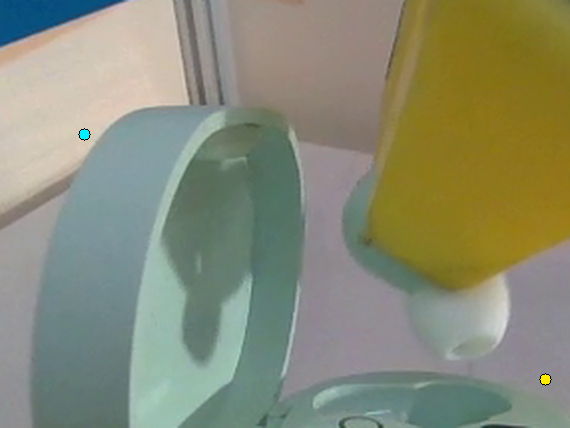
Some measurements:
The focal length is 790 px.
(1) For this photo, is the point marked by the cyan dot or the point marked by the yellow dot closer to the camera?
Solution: The point marked by the yellow dot, I think.
